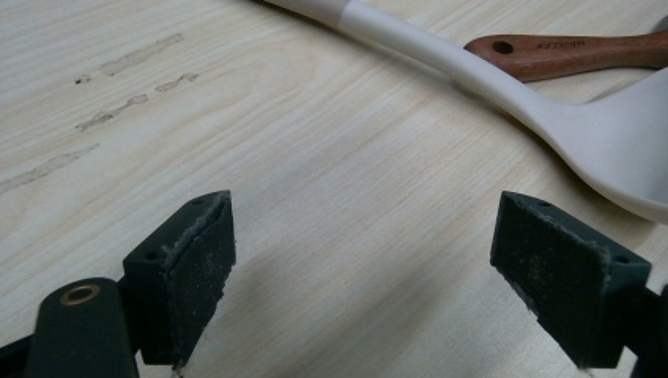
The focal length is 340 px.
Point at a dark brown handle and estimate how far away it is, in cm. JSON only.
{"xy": [534, 57], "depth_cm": 15.4}
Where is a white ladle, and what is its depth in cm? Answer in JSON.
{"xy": [605, 134], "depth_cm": 15.1}
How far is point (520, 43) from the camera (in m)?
0.157
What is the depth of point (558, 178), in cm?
14.1
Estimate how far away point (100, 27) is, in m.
0.160
